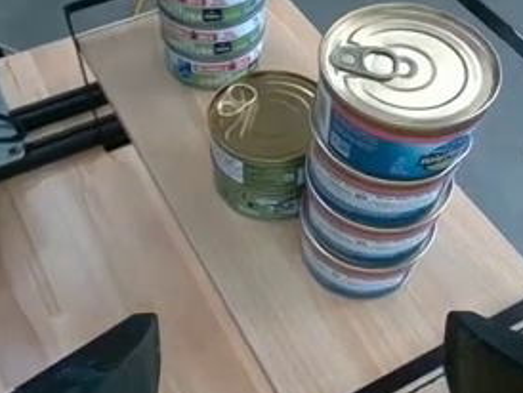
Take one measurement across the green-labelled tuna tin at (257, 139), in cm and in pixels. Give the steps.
Actual size ≈ 10.1 cm
Opposite edges: (252, 216), (263, 71)
Apparent size = √((263 − 252)² + (216 − 71)²) = 145 px
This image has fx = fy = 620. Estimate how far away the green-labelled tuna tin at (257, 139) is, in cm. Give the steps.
Distance from the camera = focal length × actual size / apparent size = 620 × 10.1 / 145 = 43.2 cm
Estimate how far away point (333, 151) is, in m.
0.316
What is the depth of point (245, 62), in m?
0.523
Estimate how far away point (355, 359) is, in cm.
38.4
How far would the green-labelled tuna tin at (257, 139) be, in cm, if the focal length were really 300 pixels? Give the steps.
Distance from the camera = focal length × actual size / apparent size = 300 × 10.1 / 145 = 20.9 cm
